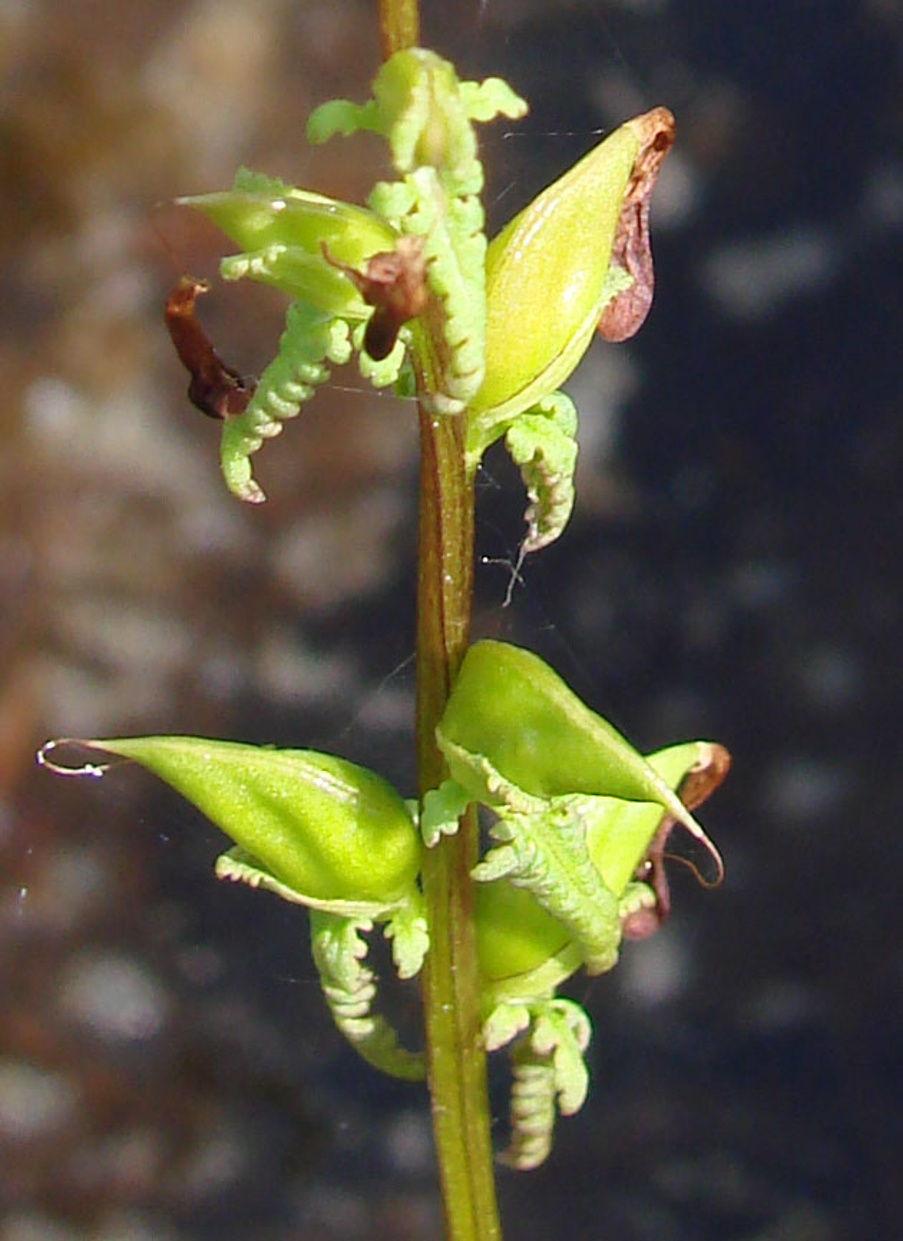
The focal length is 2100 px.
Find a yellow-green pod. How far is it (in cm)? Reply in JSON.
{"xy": [293, 814], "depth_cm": 7.3}
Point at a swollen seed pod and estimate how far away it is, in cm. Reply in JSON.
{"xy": [559, 274], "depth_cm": 6.8}
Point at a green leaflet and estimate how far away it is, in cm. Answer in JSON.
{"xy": [435, 199], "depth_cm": 6.2}
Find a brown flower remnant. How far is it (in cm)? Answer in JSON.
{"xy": [637, 228], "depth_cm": 7.3}
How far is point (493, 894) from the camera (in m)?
0.076
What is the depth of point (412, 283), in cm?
6.1
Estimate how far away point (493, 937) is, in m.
0.076
